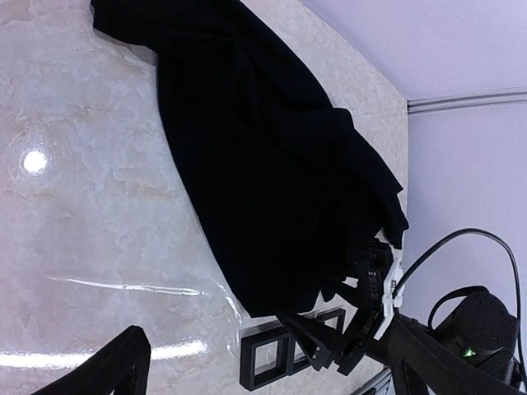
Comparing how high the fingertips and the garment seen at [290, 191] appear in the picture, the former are lower.
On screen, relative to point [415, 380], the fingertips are higher.
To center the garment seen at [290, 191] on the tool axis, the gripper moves 3.2 cm right and 5.4 cm down.
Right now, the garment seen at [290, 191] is 26.0 cm from the gripper tips.
